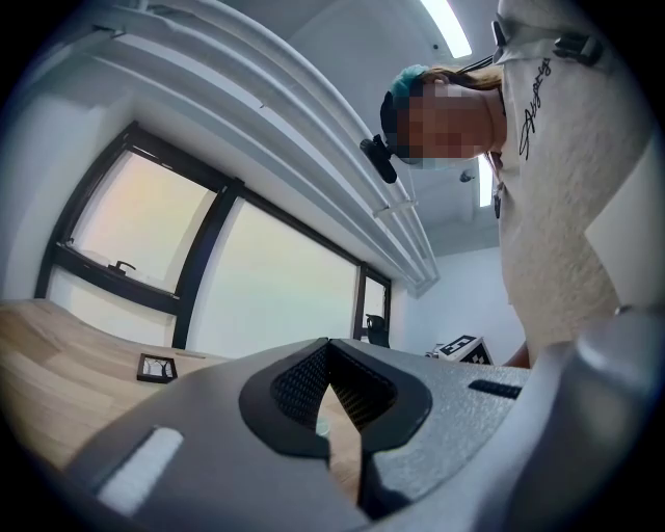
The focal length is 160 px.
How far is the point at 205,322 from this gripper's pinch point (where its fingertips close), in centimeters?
107.1

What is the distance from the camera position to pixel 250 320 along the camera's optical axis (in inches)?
39.20

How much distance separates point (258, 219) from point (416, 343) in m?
3.30

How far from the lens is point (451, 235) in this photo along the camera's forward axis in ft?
9.64

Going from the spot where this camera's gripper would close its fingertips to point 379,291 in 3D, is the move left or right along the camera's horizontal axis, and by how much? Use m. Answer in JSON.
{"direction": "right", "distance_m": 0.765}

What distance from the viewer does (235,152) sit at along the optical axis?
29.11 inches

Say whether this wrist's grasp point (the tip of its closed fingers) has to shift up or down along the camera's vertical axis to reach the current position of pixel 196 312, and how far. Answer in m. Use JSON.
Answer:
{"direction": "down", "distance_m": 0.250}

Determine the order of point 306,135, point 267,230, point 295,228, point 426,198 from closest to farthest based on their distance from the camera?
1. point 306,135
2. point 267,230
3. point 295,228
4. point 426,198

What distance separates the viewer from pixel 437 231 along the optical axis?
3182mm

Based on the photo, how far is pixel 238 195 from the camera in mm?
1012

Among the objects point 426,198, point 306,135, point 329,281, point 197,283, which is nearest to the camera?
point 197,283

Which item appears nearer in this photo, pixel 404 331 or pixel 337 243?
pixel 337 243

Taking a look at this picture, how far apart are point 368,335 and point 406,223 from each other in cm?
117.9

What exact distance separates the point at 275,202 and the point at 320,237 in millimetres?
560

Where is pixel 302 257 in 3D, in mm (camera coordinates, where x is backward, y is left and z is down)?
(-1423, 248, -41)

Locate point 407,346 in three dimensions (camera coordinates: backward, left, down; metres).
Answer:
(-2.518, -1.426, 1.563)

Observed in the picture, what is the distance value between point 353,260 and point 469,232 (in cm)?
280.5

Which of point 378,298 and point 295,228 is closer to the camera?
point 295,228

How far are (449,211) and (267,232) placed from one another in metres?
3.43

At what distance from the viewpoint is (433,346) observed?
7.876ft

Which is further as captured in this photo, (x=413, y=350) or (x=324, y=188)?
(x=413, y=350)

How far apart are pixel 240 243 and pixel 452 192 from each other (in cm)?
333.4

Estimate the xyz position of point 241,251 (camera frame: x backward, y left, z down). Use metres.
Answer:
(-1.025, 0.623, -0.068)

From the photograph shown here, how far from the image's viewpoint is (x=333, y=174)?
44.19 inches

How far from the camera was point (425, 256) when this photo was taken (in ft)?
7.10

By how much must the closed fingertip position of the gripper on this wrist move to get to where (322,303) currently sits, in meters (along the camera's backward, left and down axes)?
(-1.399, 0.081, 0.362)

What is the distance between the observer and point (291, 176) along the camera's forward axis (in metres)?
1.01
